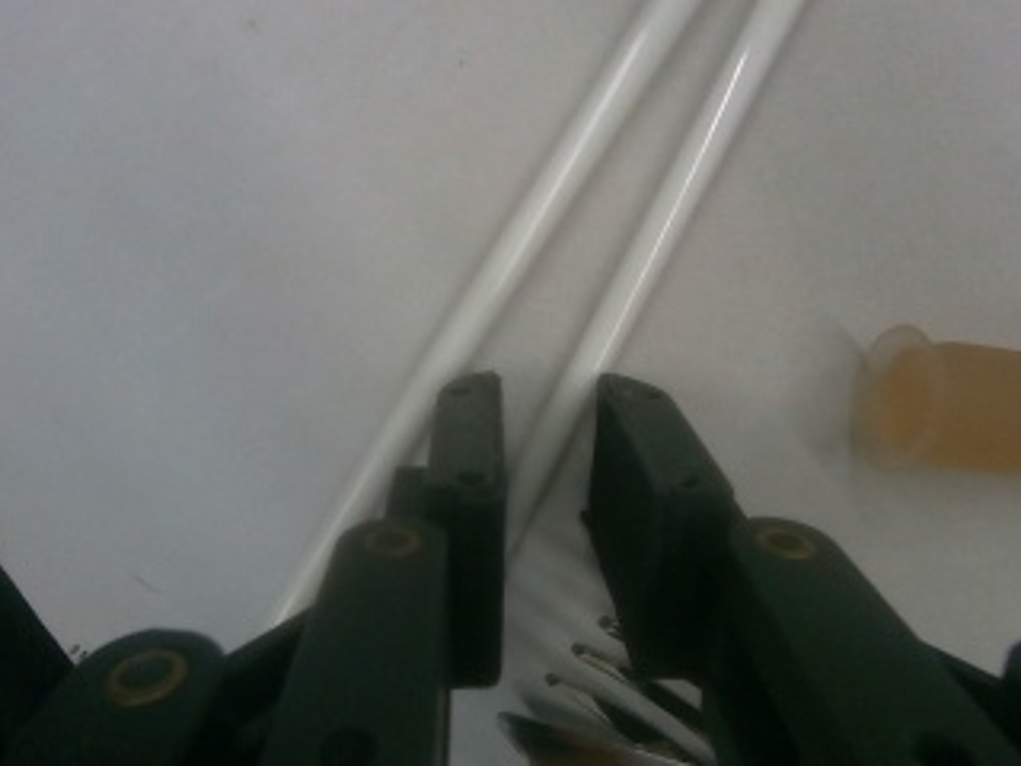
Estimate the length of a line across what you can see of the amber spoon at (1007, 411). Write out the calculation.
Physical size ≈ 1.7 cm
Edge pixels: (1004, 475), (1011, 353)
Apparent size = sqrt((1011 - 1004)^2 + (475 - 353)^2) = 122 px
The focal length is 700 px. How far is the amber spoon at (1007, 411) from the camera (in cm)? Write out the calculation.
Depth = focal length * physical size / apparent size = 700 * 1.7 / 122 = 9.8 cm
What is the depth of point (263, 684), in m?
0.06
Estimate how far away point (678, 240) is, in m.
0.11
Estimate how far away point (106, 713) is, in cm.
5.1
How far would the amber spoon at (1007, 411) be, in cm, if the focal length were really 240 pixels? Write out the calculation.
Depth = focal length * physical size / apparent size = 240 * 1.7 / 122 = 3.3 cm
